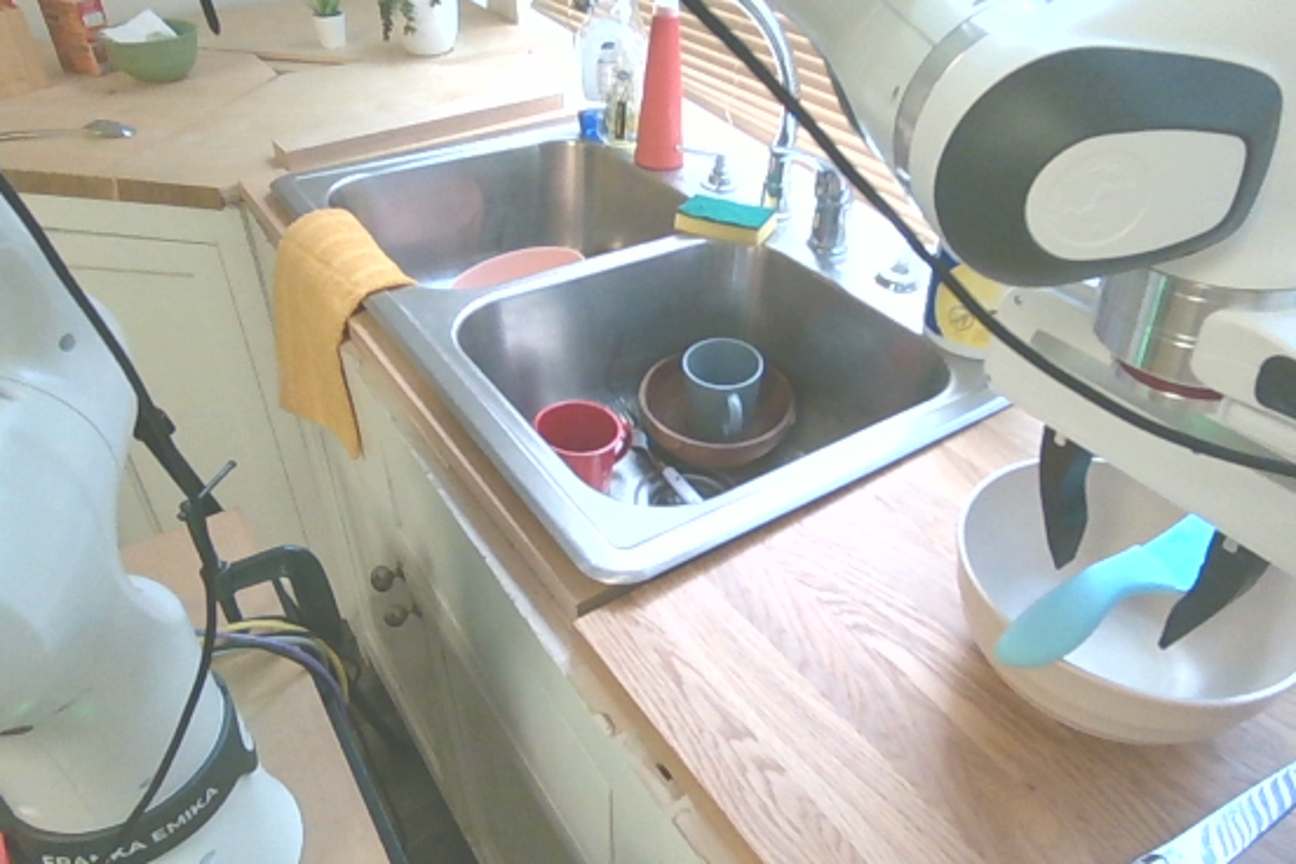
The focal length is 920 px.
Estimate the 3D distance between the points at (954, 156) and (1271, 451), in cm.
19.4
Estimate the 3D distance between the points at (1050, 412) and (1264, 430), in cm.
11.2
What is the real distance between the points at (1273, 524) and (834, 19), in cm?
27.8
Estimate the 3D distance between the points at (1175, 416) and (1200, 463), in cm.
2.3
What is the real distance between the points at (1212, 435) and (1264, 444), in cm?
2.2
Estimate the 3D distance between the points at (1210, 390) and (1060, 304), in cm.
8.1
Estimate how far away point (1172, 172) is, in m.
0.292
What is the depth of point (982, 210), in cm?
30.8
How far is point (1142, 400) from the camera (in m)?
0.421
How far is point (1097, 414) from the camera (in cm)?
44.3
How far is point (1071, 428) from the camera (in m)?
0.462
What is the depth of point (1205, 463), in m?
0.400
